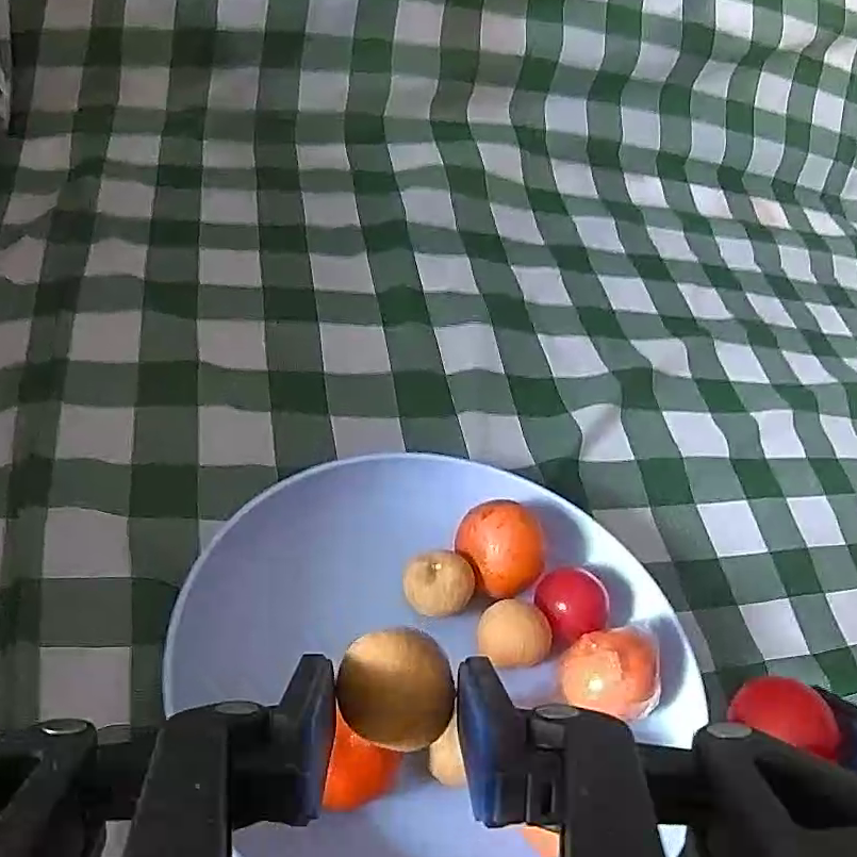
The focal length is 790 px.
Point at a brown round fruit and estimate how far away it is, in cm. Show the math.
Location: (395, 688)
Opposite edges: (394, 629), (394, 748)
Size in the image = 748 - 629 = 119 px
True size ≈ 2.1 cm
Distance from the camera = focal length * true size / size in the image = 790 * 2.1 / 119 = 13.9 cm
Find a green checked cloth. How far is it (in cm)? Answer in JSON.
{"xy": [702, 154], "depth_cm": 54.3}
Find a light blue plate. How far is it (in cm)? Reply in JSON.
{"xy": [306, 569], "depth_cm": 28.2}
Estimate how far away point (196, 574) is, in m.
0.254
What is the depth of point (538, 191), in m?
0.495
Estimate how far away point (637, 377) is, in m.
0.402
